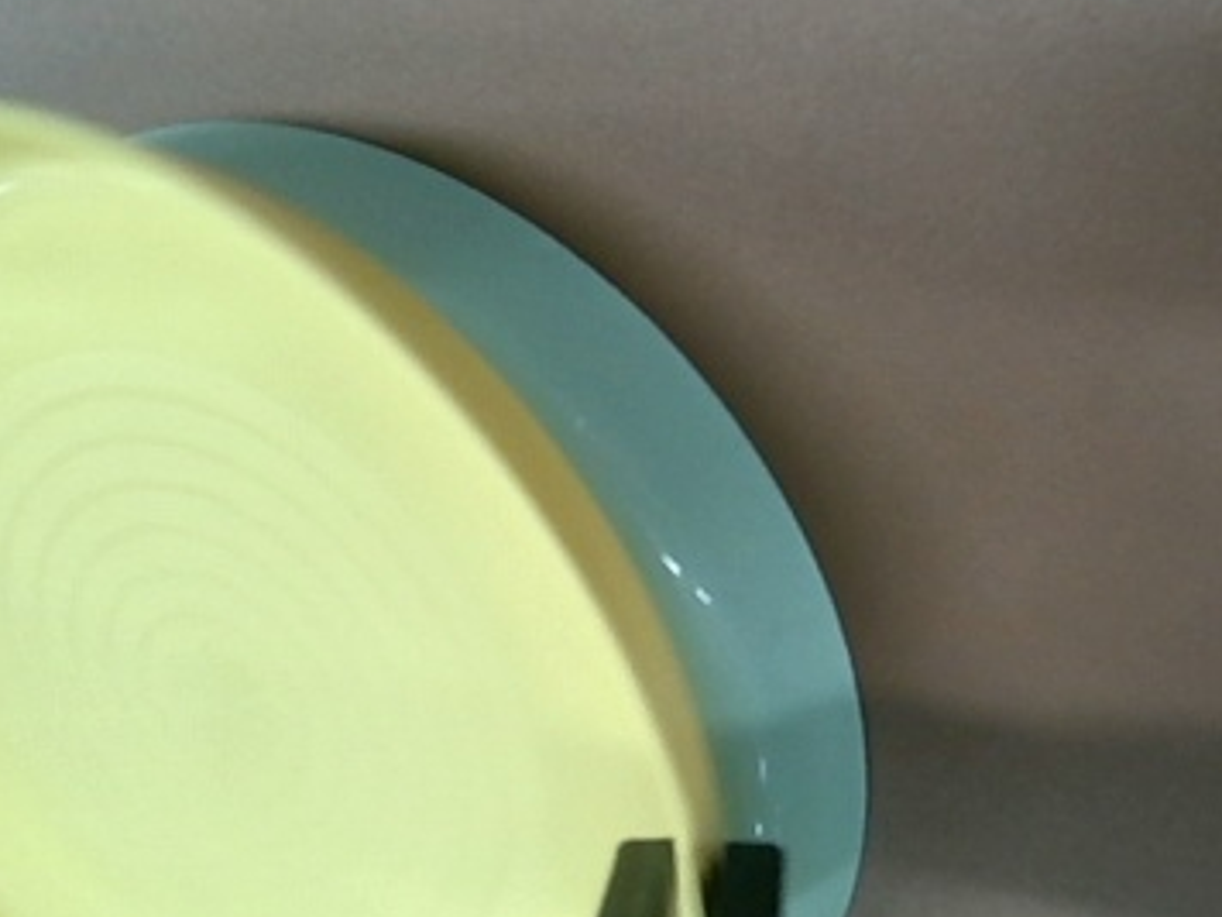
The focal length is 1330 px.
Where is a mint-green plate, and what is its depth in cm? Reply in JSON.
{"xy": [684, 513], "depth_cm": 16.9}
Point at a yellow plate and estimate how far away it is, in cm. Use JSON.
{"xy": [169, 650], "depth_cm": 20.3}
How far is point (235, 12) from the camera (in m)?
0.178
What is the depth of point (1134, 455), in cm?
15.2
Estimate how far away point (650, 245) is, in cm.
16.9
